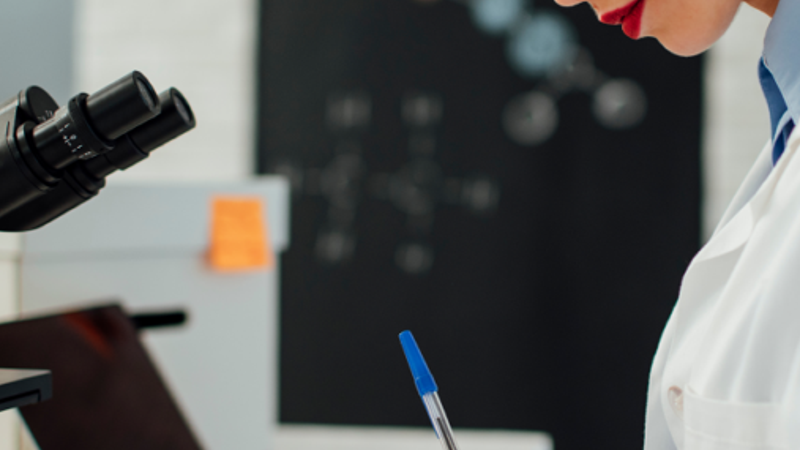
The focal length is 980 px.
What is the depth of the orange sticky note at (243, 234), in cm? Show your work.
Edge pixels: (240, 195), (240, 272)
True span ≈ 11.4 cm
Span in the image = 272 − 195 = 77 px
Distance from the camera = focal length × true span ÷ span in the image = 980 × 11.4 ÷ 77 = 145.1 cm
